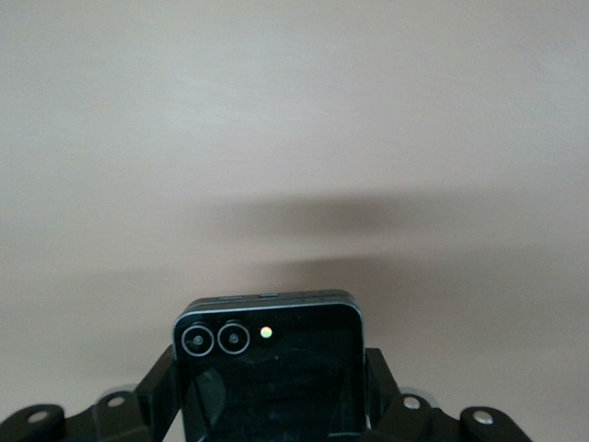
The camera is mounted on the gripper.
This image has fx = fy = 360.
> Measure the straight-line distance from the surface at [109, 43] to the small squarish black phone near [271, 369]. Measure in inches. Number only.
9.6
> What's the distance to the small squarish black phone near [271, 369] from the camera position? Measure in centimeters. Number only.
13.1
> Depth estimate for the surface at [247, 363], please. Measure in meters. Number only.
0.131
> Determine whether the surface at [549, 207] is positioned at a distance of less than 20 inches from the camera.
Yes
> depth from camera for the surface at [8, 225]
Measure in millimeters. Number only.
270
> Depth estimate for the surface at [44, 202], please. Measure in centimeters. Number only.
26.7
